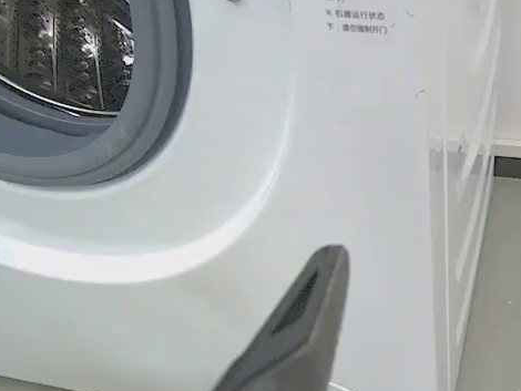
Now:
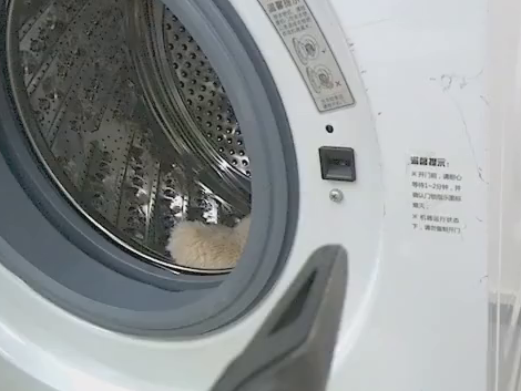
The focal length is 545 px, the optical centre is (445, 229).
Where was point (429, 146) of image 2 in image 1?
out of view
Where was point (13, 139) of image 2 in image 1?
out of view
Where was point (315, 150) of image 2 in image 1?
out of view
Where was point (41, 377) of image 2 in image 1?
out of view
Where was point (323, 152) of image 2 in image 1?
out of view
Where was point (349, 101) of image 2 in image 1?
out of view
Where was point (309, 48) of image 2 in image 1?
out of view
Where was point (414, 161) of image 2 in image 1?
out of view
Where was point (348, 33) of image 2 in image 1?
out of view
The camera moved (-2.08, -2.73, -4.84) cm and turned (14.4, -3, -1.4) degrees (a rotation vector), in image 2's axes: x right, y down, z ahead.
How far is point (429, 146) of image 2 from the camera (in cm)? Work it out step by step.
Same point in image 1: out of view, so can't triangulate
Depth ≈ 30.0 cm
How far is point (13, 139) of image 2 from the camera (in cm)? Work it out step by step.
Same point in image 1: out of view, so can't triangulate
Depth ≈ 49.4 cm
